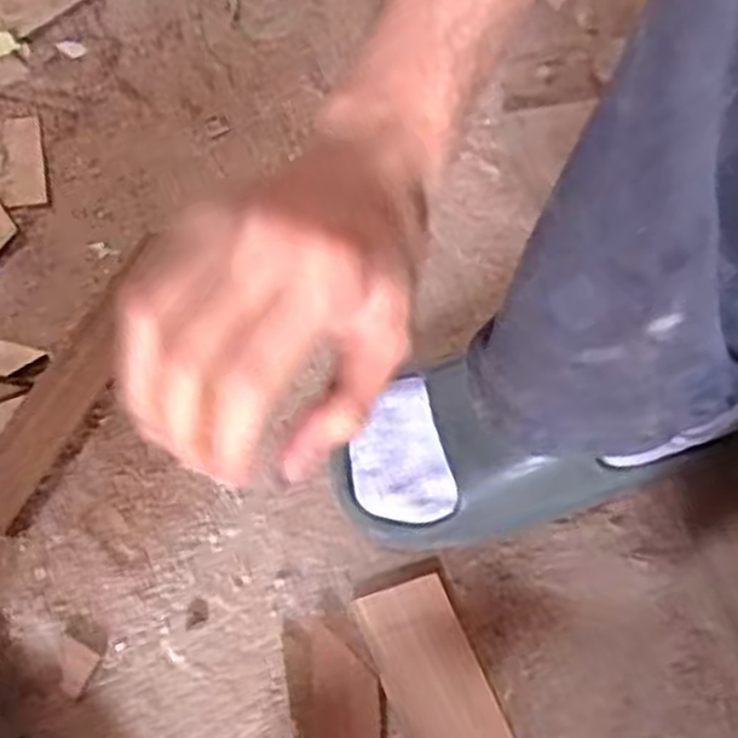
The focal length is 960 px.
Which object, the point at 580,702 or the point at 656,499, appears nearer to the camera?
the point at 580,702

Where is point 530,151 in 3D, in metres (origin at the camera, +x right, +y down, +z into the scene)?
(0.111, -0.154, 0.744)

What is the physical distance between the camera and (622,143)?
0.34 meters

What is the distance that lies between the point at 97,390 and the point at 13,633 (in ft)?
0.52

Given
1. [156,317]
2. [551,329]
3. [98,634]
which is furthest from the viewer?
[98,634]

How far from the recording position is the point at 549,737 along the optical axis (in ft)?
1.77

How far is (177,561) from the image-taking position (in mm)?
544

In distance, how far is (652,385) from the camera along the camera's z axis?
44.5cm

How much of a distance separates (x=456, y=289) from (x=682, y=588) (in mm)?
241

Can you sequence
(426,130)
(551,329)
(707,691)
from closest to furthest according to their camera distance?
(426,130), (551,329), (707,691)

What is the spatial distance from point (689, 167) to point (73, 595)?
0.37 m

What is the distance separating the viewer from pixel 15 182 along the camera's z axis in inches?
25.63

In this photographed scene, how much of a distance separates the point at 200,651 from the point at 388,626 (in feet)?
0.35

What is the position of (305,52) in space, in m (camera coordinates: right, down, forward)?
(-0.053, -0.242, 0.766)

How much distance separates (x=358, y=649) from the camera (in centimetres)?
54.2

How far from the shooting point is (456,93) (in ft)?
1.22

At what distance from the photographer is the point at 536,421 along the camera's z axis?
0.45 metres

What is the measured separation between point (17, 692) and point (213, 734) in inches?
4.29

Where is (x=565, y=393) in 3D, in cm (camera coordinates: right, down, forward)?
(8.2, 1.2, 43.7)

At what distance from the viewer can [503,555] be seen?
587mm

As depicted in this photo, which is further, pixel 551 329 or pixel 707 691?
pixel 707 691

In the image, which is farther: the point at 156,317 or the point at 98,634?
the point at 98,634

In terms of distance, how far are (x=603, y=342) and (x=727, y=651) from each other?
0.26 metres
